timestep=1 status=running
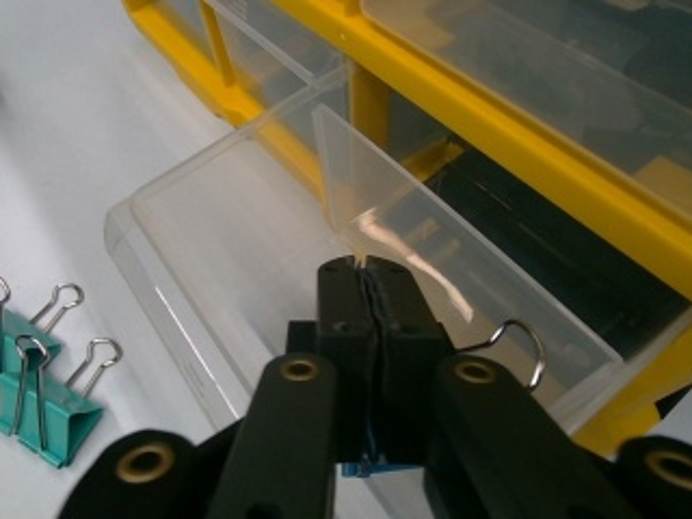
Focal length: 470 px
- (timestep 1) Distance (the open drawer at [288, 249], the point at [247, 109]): 0.107 m
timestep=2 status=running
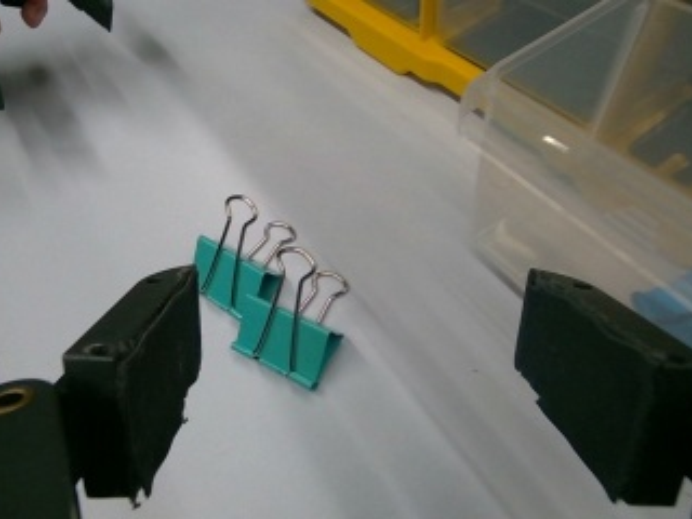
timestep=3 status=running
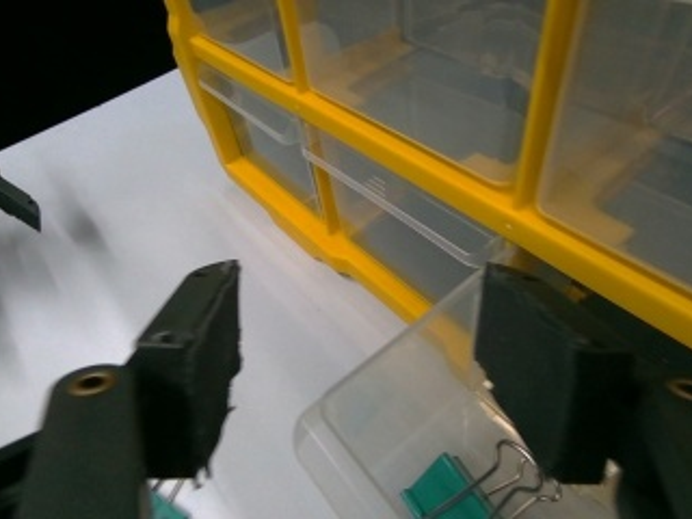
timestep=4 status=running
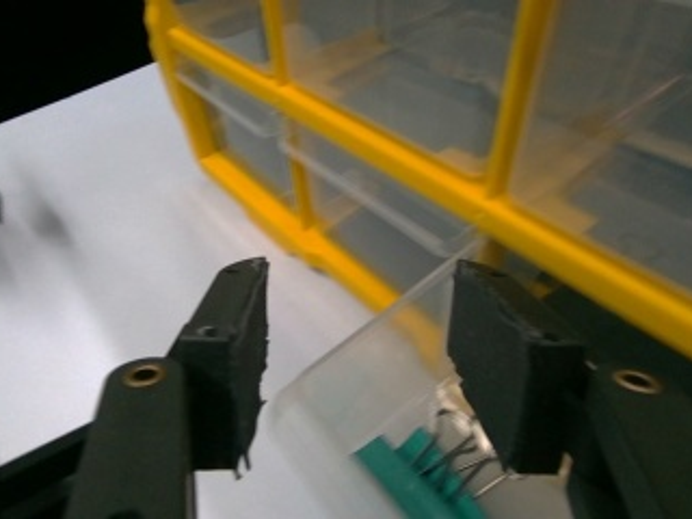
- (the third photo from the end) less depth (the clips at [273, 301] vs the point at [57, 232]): The clips at [273, 301]
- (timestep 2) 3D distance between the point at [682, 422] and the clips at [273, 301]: 0.150 m
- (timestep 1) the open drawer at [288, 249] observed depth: 0.205 m
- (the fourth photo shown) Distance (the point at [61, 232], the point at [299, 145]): 0.231 m
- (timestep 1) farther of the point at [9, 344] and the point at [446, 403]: The point at [9, 344]
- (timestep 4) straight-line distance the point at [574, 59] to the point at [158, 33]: 0.257 m
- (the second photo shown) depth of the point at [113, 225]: 0.260 m
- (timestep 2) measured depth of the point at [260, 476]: 0.179 m
